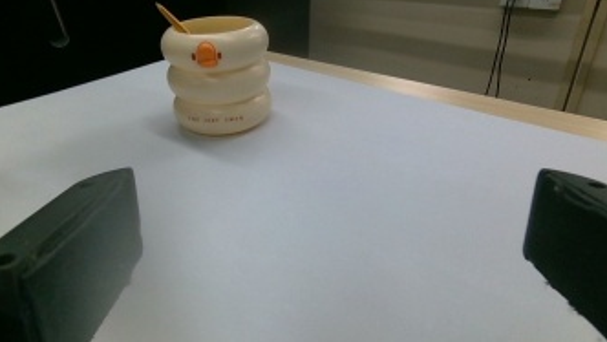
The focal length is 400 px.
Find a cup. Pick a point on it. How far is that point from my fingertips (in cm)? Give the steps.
Where the fingertips would meet: at (327, 185), depth ~ 11.2 cm
Cup: at (218, 77), depth ~ 35.8 cm
Forward = object depth - fingertip depth = 35.8 - 11.2 = 24.6 cm
Right of the fingertips ~ -7.8 cm
Down from the fingertips ~ -7.9 cm
Total distance = sqrt(forward**2 + right**2 + down**2) = sqrt(24.6**2 + (-7.8)**2 + (-7.9)**2) = 27.0 cm
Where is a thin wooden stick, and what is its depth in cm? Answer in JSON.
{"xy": [172, 19], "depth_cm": 38.2}
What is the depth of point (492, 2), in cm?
132.5
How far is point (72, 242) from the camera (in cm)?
6.5
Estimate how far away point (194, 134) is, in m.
0.40
